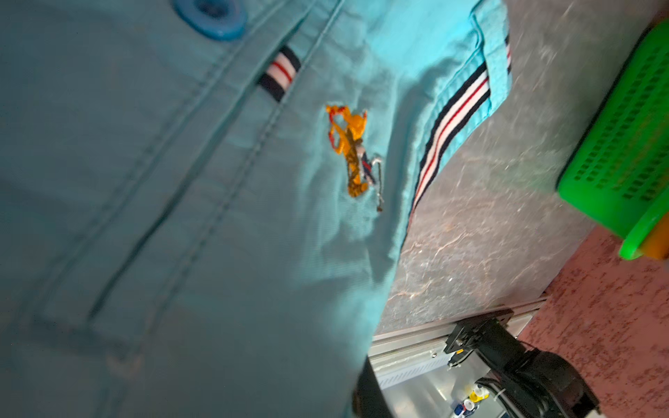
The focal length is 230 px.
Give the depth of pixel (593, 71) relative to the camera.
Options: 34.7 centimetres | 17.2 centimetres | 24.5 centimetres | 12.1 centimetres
24.5 centimetres
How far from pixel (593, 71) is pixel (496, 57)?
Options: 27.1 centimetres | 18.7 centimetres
18.7 centimetres
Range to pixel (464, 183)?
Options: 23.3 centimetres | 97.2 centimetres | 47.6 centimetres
23.3 centimetres
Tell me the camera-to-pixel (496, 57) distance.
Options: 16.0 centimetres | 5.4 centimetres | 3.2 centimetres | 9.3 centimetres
16.0 centimetres
